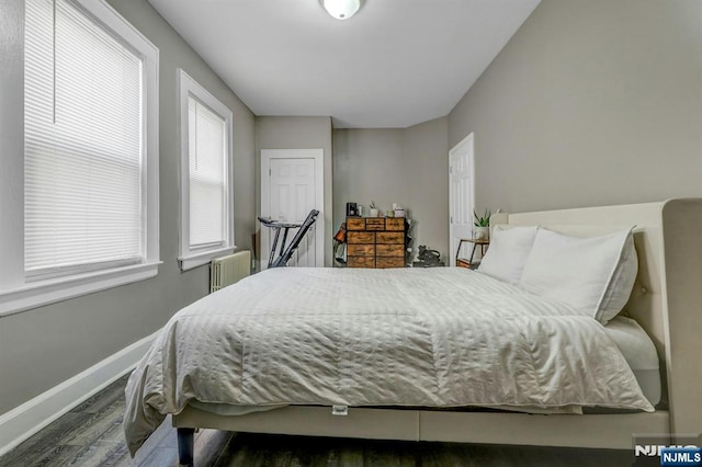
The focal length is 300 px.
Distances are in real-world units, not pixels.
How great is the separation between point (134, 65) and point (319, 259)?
3.06m

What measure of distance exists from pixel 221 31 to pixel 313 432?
3021 mm

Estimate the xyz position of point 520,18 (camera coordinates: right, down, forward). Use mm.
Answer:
(1342, -1706, 2377)

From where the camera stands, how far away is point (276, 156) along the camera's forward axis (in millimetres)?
4508

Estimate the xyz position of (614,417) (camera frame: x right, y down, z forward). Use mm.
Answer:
(941, 656, 1071)

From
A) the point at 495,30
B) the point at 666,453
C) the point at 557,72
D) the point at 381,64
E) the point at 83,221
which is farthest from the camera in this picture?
the point at 381,64

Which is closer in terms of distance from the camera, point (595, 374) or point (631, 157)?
point (595, 374)

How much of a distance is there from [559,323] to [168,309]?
2.66 meters

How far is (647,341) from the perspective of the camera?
1.11m

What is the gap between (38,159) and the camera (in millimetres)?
1481

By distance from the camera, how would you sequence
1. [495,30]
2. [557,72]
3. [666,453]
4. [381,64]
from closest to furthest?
[666,453], [557,72], [495,30], [381,64]

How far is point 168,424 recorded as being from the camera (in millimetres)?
1482

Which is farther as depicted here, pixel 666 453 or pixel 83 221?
pixel 83 221

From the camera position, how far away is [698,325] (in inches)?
42.5

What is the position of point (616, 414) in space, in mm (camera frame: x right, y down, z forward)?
(950, 648, 1072)

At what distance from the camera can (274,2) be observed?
2219 millimetres

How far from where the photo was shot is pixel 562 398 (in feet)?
3.40

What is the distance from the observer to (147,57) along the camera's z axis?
2211mm

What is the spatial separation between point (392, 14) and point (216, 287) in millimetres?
2947

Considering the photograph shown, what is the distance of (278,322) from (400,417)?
583 mm

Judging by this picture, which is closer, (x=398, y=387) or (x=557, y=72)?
(x=398, y=387)

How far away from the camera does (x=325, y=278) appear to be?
200 centimetres

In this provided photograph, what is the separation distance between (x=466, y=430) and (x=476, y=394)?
0.17m
